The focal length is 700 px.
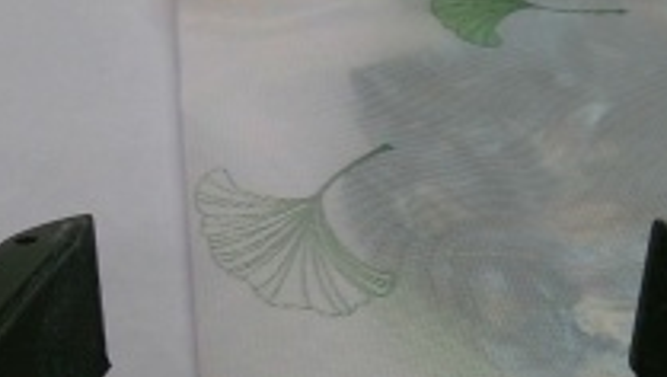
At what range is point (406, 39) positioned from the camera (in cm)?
23.9

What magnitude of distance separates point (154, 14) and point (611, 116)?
0.152 meters

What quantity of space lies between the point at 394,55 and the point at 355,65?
1.4 cm

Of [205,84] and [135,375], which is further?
[205,84]

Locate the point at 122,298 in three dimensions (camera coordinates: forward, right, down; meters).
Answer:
(0.166, -0.052, 0.027)

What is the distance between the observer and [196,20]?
9.39 inches

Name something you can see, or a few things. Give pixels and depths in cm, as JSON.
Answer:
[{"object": "bag", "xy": [518, 212], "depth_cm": 19.6}]

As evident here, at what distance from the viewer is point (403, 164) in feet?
0.665

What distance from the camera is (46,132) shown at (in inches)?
7.76

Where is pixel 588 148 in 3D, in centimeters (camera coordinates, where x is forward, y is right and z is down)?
(21.0, 7.5, -1.1)

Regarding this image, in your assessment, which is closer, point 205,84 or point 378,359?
point 378,359

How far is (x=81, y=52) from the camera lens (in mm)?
222

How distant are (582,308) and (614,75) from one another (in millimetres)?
86

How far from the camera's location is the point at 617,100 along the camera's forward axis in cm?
22.1

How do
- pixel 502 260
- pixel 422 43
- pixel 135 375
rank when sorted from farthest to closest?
pixel 422 43
pixel 502 260
pixel 135 375

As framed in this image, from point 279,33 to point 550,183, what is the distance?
10.1cm

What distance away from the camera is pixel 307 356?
0.162 meters

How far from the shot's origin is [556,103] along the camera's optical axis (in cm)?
22.0
